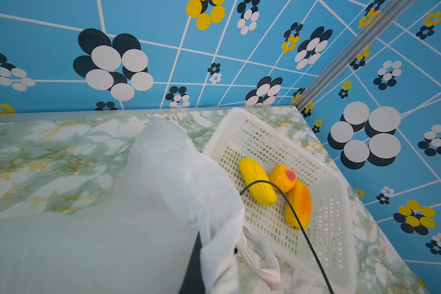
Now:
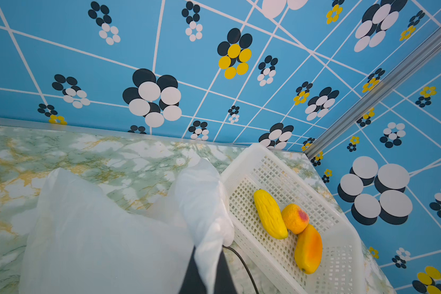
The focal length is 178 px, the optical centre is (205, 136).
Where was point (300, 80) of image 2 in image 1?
[288, 21]
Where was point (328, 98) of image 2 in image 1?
[320, 40]
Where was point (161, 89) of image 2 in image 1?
[121, 54]
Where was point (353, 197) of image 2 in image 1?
[343, 144]
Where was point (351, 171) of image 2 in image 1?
[342, 119]
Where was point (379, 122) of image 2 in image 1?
[374, 62]
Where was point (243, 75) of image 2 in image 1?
[220, 22]
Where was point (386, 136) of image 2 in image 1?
[380, 77]
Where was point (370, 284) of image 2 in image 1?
[356, 223]
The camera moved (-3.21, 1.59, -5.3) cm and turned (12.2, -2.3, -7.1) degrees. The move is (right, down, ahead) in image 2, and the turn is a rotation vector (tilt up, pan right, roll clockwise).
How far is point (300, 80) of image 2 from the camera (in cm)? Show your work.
Same point in image 1: (288, 21)
Lens distortion: small, but non-square pixels can throw off triangulation
Depth ≈ 55.1 cm
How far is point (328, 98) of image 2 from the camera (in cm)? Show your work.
Same point in image 1: (320, 40)
Lens distortion: small, but non-square pixels can throw off triangulation
Depth ≈ 63.5 cm
